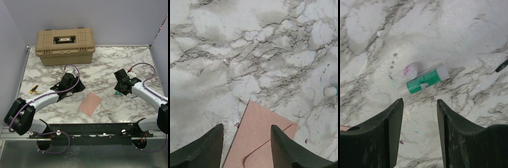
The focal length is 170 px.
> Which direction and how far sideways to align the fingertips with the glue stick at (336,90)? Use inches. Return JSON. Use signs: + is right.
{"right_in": 7}
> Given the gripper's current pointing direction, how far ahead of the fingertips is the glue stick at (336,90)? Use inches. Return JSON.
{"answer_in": 6}
